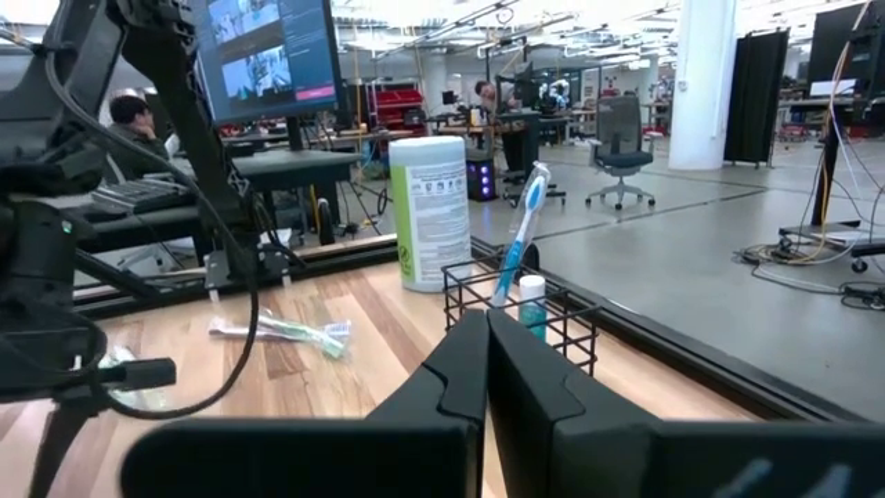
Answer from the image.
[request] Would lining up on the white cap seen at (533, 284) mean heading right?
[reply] Yep
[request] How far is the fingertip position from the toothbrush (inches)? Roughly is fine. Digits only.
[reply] 12
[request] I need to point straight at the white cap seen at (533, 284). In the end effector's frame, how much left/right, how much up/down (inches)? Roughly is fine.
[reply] 3 to the right, 5 down
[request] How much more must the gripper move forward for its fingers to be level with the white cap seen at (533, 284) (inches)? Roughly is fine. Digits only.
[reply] 11
